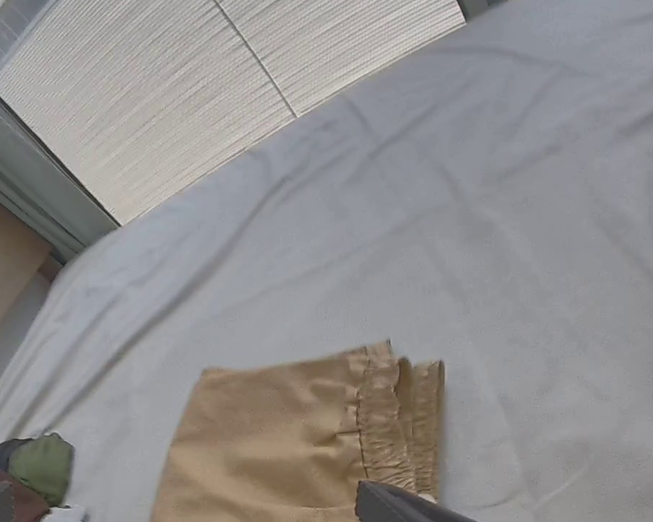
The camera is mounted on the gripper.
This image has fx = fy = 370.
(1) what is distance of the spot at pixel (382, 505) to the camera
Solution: 86 mm
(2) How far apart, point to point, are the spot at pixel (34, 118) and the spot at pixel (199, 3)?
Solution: 664 mm
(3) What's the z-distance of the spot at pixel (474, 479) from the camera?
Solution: 234 mm
